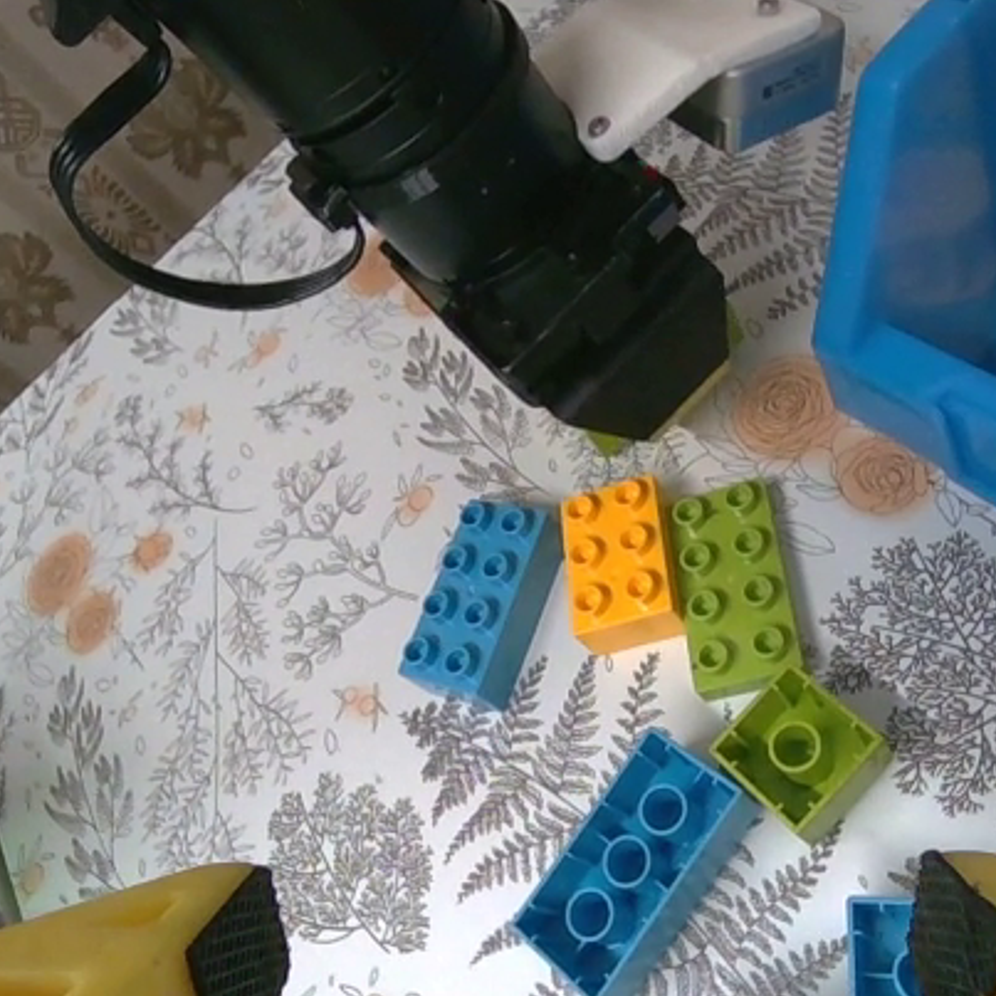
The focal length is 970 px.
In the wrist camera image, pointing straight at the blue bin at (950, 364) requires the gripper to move up.
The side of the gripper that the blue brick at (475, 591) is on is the left.
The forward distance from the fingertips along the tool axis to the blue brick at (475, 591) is 20.3 centimeters.
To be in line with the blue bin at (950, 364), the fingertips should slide 8.8 centimeters to the right.
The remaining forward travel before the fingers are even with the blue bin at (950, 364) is 15.8 centimeters.
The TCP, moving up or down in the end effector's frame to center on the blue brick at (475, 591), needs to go 7.5 centimeters down.
